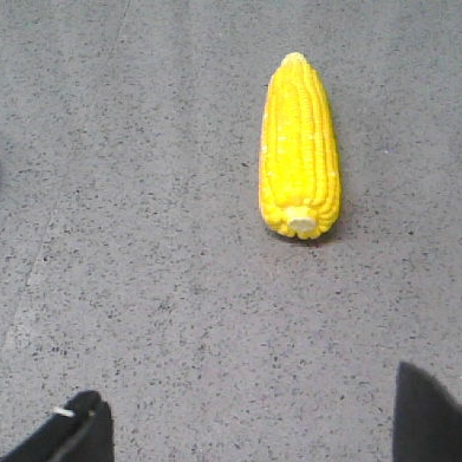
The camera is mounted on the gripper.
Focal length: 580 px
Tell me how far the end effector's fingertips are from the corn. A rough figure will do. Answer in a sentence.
The gap from the gripper tips to the corn is around 276 millimetres.
